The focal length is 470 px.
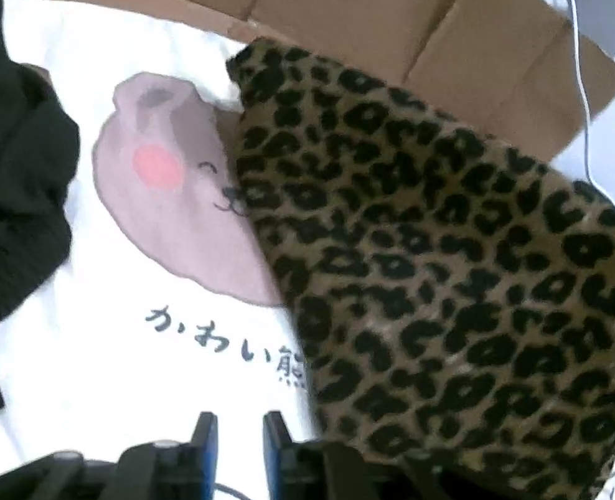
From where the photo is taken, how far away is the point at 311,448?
0.315ft

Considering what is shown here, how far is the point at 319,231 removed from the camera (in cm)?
29.9

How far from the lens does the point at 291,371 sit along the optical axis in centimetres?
25.3

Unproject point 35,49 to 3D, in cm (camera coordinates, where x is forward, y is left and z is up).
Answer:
(30.2, 21.1, 17.3)

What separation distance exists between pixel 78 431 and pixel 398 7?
1.717 feet

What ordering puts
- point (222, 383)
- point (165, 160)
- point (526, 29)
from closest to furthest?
point (222, 383)
point (165, 160)
point (526, 29)

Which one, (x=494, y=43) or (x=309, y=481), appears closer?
(x=309, y=481)

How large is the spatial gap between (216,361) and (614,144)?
0.58 m

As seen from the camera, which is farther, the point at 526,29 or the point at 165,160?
the point at 526,29

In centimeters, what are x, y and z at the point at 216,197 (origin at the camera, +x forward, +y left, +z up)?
(29.8, 5.9, 3.5)

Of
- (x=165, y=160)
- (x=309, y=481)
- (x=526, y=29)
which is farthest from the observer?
(x=526, y=29)

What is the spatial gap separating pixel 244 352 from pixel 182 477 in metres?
0.16

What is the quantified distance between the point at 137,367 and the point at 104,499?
15.7 cm

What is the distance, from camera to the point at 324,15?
1.664ft

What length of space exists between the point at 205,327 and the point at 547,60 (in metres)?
0.49

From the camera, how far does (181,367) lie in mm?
225

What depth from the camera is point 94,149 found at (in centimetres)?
27.4

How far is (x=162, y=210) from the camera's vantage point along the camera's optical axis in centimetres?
27.3

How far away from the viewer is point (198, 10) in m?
0.48

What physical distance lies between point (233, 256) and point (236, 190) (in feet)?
0.18

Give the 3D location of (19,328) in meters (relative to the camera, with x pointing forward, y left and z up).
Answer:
(0.191, 0.140, -0.035)

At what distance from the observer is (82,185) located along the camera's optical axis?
0.838ft

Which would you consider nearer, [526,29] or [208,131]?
[208,131]
